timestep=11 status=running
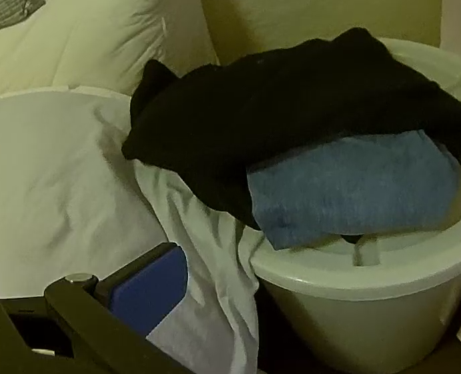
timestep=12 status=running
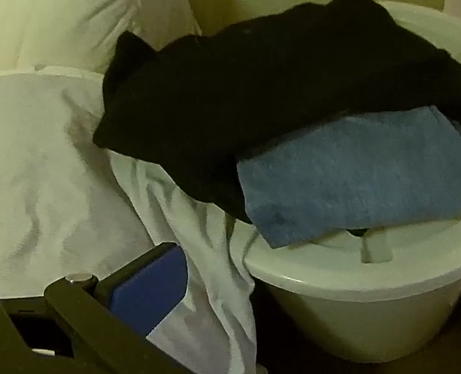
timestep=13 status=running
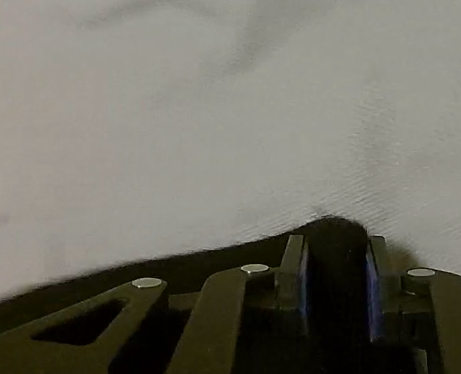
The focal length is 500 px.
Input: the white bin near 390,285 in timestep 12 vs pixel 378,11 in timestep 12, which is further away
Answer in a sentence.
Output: My answer is pixel 378,11 in timestep 12.
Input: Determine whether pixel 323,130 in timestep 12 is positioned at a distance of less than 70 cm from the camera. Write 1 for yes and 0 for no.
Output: 1
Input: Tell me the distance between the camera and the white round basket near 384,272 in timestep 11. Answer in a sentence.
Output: It's roughly 54.5 cm from the lens.
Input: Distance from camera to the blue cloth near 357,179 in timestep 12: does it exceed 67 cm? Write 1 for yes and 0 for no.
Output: 0
